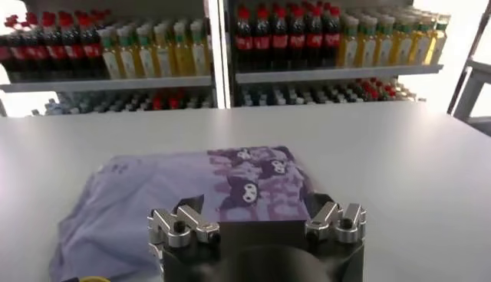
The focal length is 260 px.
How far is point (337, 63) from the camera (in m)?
1.084
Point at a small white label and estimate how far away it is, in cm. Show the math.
Location: (126, 57)
Opposite edges: (125, 51), (132, 77)
Size in the image = sqrt((132 - 125)**2 + (77 - 51)**2) = 27 px
Real size ~ 10.6 cm
Distance = focal length * real size / size in the image = 260 * 10.6 / 27 = 102.1 cm
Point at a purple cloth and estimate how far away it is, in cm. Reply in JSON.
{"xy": [249, 180], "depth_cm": 30.5}
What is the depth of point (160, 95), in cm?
120.1
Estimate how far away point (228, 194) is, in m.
0.296
